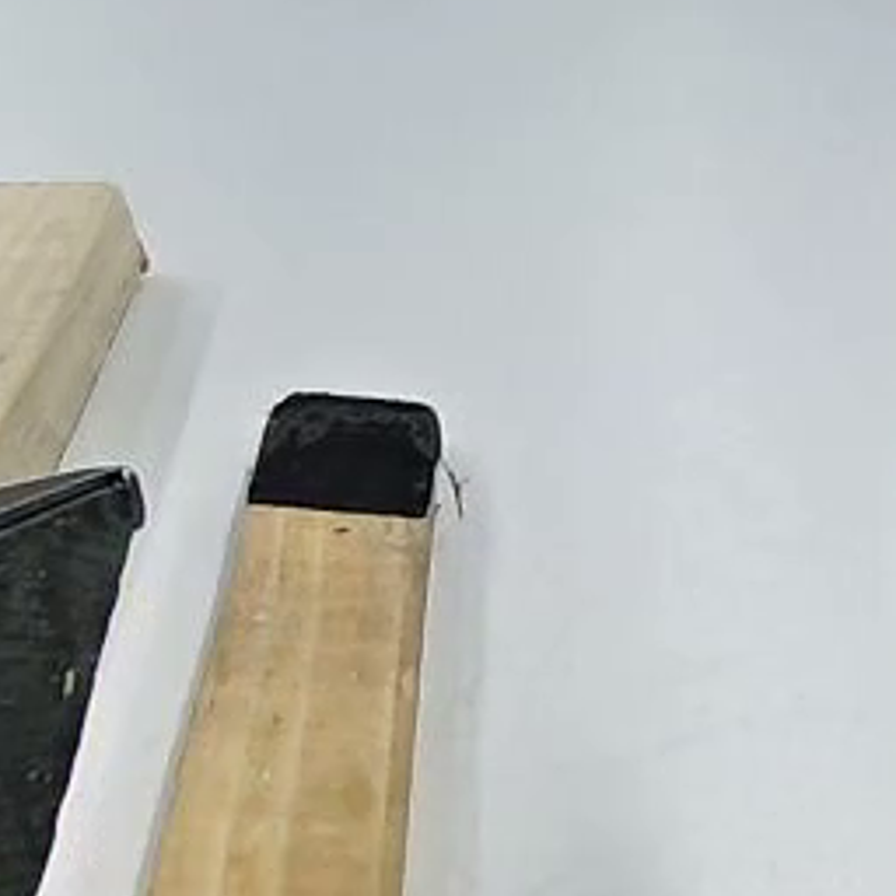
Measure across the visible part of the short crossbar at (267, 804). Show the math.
True size ≈ 2.6 cm
Endpoints: (170, 795), (407, 818)
Size in the image = sqrt((407 - 170)^2 + (818 - 795)^2) = 238 px
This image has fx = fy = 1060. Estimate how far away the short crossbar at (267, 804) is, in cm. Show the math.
Distance = focal length * true size / size in the image = 1060 * 2.6 / 238 = 11.6 cm
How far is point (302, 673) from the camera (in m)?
0.13
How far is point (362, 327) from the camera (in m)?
0.19
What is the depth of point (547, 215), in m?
0.22
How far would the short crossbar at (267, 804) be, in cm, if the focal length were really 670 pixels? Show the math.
Distance = focal length * true size / size in the image = 670 * 2.6 / 238 = 7.3 cm
